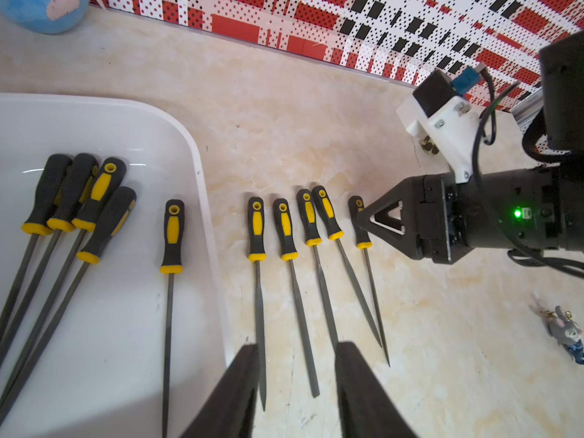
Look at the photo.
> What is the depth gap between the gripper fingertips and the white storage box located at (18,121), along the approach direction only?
~4.6 inches
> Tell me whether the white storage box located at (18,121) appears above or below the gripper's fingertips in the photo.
above
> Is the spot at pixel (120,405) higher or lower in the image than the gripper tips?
lower
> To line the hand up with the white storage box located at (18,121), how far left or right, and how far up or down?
left by 7.6 inches, up by 2.6 inches
